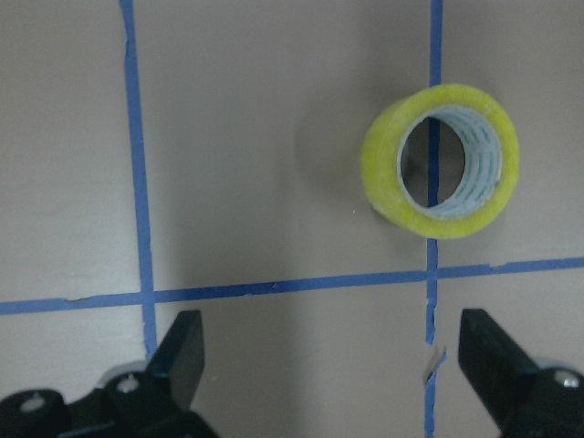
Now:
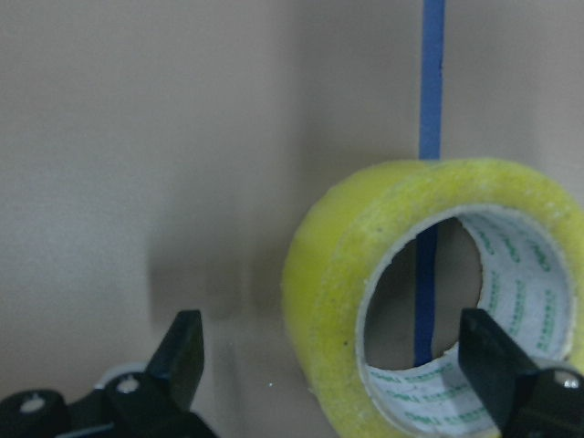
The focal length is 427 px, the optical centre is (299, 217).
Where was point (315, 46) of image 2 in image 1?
[374, 37]
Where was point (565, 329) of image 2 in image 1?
[498, 169]
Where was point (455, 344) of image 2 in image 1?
[451, 196]
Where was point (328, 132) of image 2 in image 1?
[381, 80]
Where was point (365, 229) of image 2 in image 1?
[399, 116]
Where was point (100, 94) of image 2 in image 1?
[275, 64]
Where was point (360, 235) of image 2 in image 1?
[397, 119]
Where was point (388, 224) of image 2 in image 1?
[409, 114]
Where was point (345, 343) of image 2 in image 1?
[390, 165]
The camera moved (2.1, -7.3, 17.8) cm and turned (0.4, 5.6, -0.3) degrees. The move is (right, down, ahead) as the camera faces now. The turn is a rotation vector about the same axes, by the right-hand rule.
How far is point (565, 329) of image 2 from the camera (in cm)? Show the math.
Same point in image 1: (498, 169)
Lens distortion: small
With the camera's turn undone = (498, 169) rotated by (-0.4, -5.6, 0.3) degrees = (449, 175)
Shift in y = 175 - 329 = -154 px
Pixels from centre = 175 - 217 = -42 px
Depth = (focal length * move down - pixels from centre * move ahead) / shift = (427 * (-7.3) - (-42) * 17.8) / (-154) = (-3117.1 - (-747.6)) / (-154) = -2369.5 / (-154) = 15.4 cm
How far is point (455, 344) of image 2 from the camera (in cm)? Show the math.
Same point in image 1: (451, 196)
Lens distortion: small
With the camera's turn undone = (451, 196) rotated by (-0.4, -5.6, 0.3) degrees = (405, 200)
Shift in y = 200 - 344 = -144 px
Pixels from centre = 200 - 217 = -17 px
Depth = (focal length * move down - pixels from centre * move ahead) / shift = (427 * (-7.3) - (-17) * 17.8) / (-144) = (-3117.1 - (-302.6)) / (-144) = -2814.5 / (-144) = 19.5 cm
